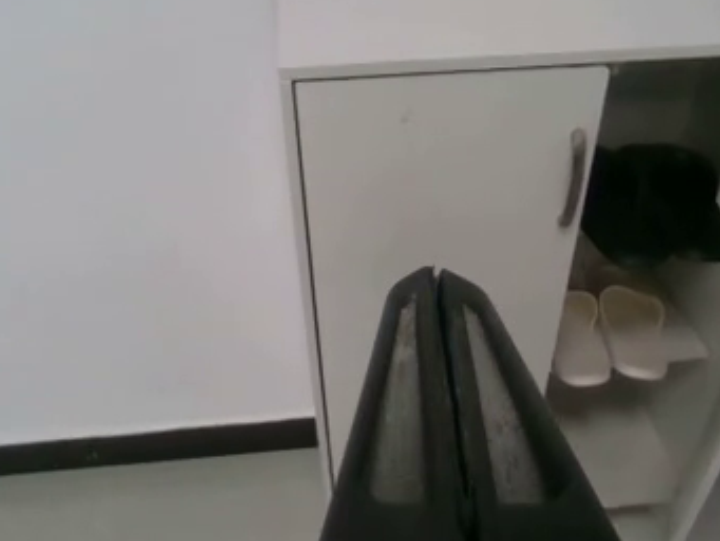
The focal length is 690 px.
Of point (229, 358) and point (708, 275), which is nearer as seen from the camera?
point (708, 275)

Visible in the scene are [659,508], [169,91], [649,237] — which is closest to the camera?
[649,237]

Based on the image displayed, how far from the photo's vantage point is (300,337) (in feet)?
3.901

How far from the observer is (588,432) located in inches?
45.83

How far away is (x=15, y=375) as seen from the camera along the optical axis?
118.3cm

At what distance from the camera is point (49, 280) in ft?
3.526

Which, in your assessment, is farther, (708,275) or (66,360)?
(66,360)

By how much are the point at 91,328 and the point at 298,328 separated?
0.338 meters

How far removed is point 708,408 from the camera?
974mm

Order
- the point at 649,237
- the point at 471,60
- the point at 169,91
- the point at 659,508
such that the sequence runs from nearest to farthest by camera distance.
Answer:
the point at 471,60 < the point at 649,237 < the point at 169,91 < the point at 659,508

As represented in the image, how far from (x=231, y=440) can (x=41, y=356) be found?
37.5 centimetres

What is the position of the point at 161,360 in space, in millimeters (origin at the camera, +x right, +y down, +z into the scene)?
(-344, 157, 1194)

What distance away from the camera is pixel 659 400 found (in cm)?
113.4

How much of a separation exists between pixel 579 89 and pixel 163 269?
699 millimetres

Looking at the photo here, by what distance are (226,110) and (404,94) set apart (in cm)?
40.4

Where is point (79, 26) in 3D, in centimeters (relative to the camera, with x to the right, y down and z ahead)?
(-34.0, -29.4, 86.7)

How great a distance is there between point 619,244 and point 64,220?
762 millimetres

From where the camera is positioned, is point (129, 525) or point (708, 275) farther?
point (129, 525)

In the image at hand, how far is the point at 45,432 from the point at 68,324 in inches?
10.96

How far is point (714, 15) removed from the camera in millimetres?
672

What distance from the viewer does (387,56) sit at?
0.596m

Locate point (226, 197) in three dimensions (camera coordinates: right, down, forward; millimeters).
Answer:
(-194, -104, 1019)

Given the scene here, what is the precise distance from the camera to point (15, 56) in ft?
2.886
